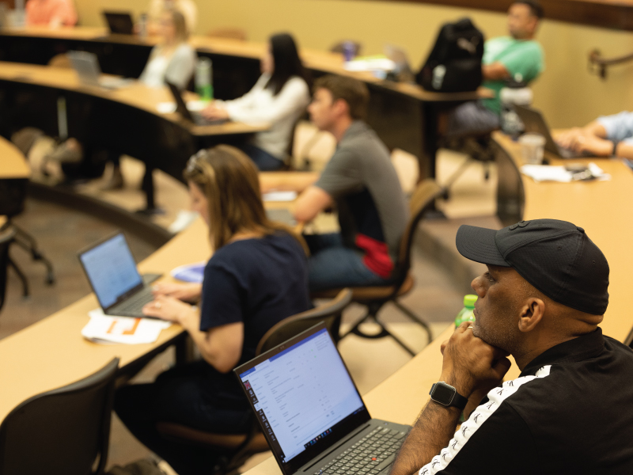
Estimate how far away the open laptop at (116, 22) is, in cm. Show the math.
Edge pixels: (106, 22), (133, 22)
Actual span ≈ 27.9 cm
Span in the image = 133 − 106 = 27 px
Focal length ≈ 680 px
Distance from the camera = focal length × actual span ÷ span in the image = 680 × 27.9 ÷ 27 = 702.7 cm
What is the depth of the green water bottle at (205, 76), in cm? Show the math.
Edge pixels: (202, 57), (204, 100)
Actual span ≈ 32.3 cm
Span in the image = √((204 − 202)² + (100 − 57)²) = 43 px
Distance from the camera = focal length × actual span ÷ span in the image = 680 × 32.3 ÷ 43 = 510.8 cm
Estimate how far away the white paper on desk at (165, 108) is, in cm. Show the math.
Edge pixels: (155, 107), (176, 107)
Actual span ≈ 14.4 cm
Span in the image = 176 − 155 = 21 px
Distance from the camera = focal length × actual span ÷ span in the image = 680 × 14.4 ÷ 21 = 466.3 cm
